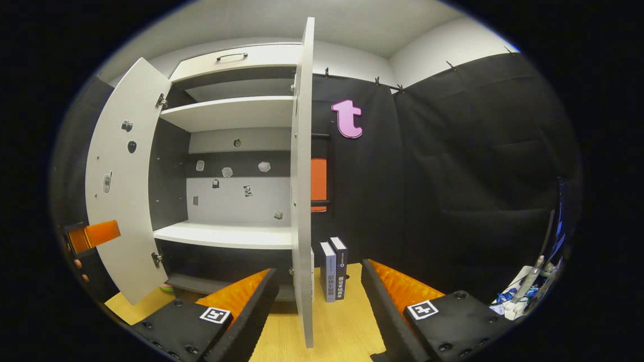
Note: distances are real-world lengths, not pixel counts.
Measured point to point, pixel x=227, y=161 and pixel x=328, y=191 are 0.57 metres apart.
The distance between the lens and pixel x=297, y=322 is 0.44 metres.
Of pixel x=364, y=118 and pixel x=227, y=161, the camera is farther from pixel x=364, y=118.
